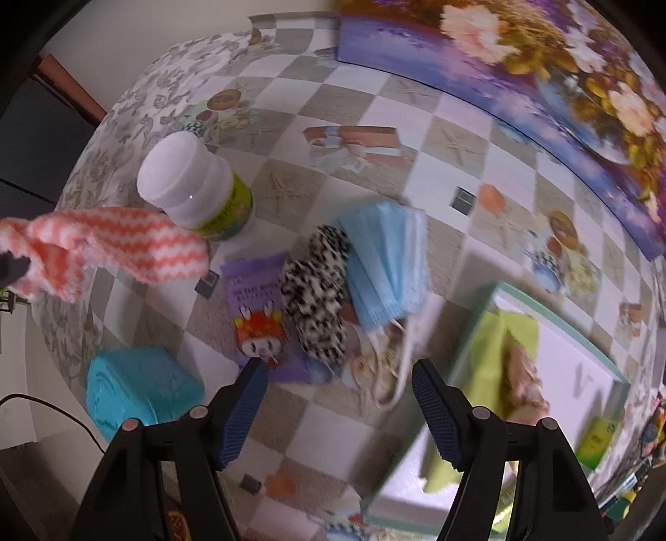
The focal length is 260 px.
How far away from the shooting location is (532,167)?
202 mm

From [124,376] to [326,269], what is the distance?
0.167 meters

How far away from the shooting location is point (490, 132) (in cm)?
20.9

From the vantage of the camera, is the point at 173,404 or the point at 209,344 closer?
the point at 173,404

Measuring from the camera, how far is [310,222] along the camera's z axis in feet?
0.695

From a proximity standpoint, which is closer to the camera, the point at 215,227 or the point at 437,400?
the point at 437,400

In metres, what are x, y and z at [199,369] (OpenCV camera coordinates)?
(-0.129, 0.071, 0.207)

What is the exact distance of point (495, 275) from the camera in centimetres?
19.7

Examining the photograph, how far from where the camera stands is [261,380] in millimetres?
105

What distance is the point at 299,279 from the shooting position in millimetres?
165

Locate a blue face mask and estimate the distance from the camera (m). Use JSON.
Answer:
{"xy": [387, 257], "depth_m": 0.182}

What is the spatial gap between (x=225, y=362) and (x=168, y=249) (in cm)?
12.0

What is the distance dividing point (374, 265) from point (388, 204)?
0.053 meters

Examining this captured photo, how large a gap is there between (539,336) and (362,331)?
17.4cm

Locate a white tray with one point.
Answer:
[582,366]

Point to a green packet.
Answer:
(599, 441)

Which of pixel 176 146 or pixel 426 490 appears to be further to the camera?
pixel 426 490

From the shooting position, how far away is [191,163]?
11.5cm

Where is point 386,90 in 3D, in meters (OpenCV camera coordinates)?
(0.056, -0.231, 0.221)

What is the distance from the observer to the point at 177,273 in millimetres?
211

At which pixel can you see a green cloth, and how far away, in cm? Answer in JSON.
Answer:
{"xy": [495, 353], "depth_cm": 17.4}

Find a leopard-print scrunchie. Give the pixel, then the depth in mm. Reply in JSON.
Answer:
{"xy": [316, 295], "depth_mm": 162}

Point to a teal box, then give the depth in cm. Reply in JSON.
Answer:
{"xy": [137, 390], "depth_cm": 12.7}
